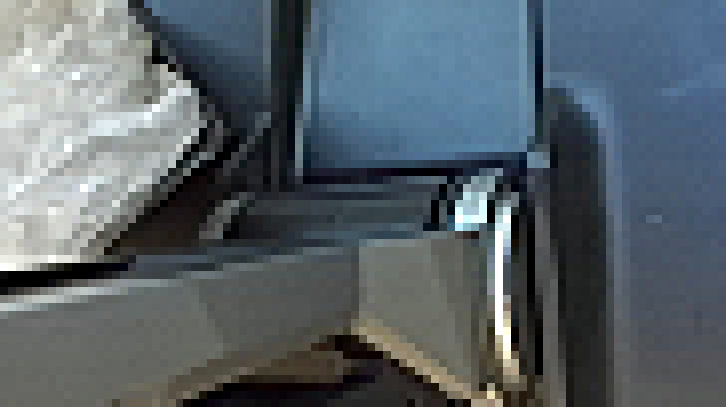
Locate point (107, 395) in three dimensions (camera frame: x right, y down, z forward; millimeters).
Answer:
(-60, 45, 186)

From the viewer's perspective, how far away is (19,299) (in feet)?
0.568

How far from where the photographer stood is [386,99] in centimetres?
49.3

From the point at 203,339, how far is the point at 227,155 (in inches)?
12.22

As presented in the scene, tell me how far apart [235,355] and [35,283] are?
5.5cm

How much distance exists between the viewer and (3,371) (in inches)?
6.59

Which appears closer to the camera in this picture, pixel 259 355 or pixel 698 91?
pixel 259 355

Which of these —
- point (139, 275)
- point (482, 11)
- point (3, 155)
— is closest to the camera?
point (139, 275)

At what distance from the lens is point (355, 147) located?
1.648 feet

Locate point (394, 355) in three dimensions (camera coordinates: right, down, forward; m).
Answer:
(0.013, 0.059, 0.289)

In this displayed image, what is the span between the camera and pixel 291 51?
52.4cm

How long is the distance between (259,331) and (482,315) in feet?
0.432

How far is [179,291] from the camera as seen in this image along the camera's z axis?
0.648ft

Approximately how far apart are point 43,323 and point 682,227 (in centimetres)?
30.8

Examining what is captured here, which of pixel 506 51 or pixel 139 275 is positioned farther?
pixel 506 51

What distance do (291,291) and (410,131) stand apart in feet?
0.866

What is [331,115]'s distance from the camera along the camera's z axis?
515mm

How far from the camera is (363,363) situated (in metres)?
0.295

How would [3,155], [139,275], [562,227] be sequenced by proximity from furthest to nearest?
1. [562,227]
2. [3,155]
3. [139,275]

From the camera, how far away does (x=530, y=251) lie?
34.9cm

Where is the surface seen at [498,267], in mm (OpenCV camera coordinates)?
(62, 29, 325)

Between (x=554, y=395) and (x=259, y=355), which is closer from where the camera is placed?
(x=259, y=355)

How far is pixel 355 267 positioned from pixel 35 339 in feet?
0.371
